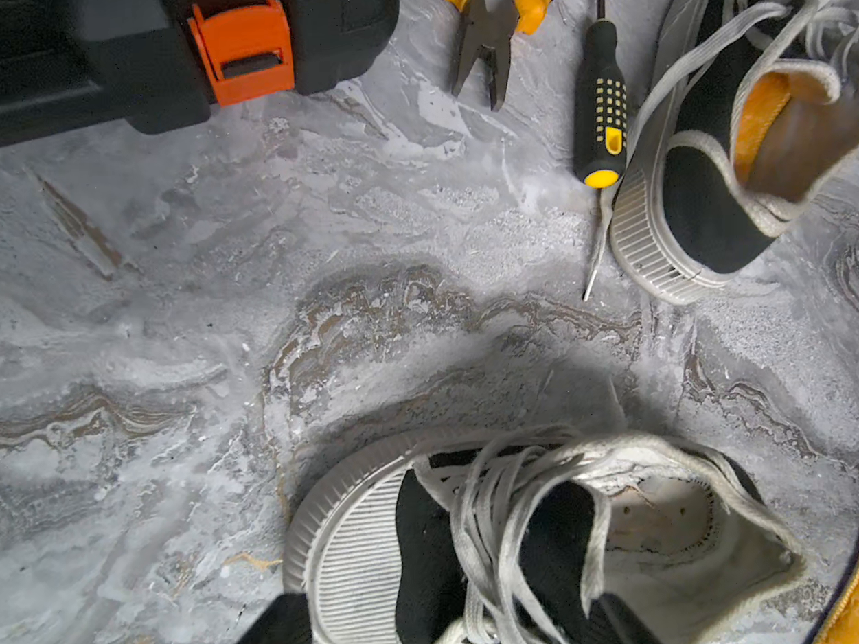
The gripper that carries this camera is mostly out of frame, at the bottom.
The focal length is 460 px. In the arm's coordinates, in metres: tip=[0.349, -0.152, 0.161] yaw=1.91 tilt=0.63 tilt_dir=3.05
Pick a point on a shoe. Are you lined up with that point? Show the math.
Shoe: pixel (459, 537)
Going straight down, the gripper lands at: (377, 513)
Error right in the picture ~ 0.026 m
Error up in the picture ~ -0.004 m
Picture right, in the arm's axes = (cos(yaw), sin(yaw)) = (cos(1.91), sin(1.91)) = (-0.333, 0.943)
Picture up, in the arm's axes = (-sin(yaw), cos(yaw)) = (-0.943, -0.333)
Move = error right * picture right + error up * picture up = 0.026 * (-0.333, 0.943) + (-0.004) * (-0.943, -0.333) = (-0.005, 0.026) m
Target = tip + move = (0.349, -0.152) + (-0.005, 0.026) = (0.344, -0.126) m
Length of the move = sqrt((-0.005)**2 + 0.026**2) = 0.026 m
Lined up (within 0.02 m)? 0.026 >= 0.02, so no
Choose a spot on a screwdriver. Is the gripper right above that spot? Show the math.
Screwdriver: pixel (601, 86)
Going straight down, the gripper lands at: (377, 513)
Error right in the picture ~ 0.125 m
Error up in the picture ~ 0.213 m
Picture right, in the arm's axes = (cos(yaw), sin(yaw)) = (cos(1.91), sin(1.91)) = (-0.333, 0.943)
Picture up, in the arm's axes = (-sin(yaw), cos(yaw)) = (-0.943, -0.333)
Move = error right * picture right + error up * picture up = 0.125 * (-0.333, 0.943) + 0.213 * (-0.943, -0.333) = (-0.242, 0.047) m
Target = tip + move = (0.349, -0.152) + (-0.242, 0.047) = (0.107, -0.105) m
Length of the move = sqrt((-0.242)**2 + 0.047**2) = 0.247 m
Lined up (within 0.02 m)? 0.247 >= 0.02, so no
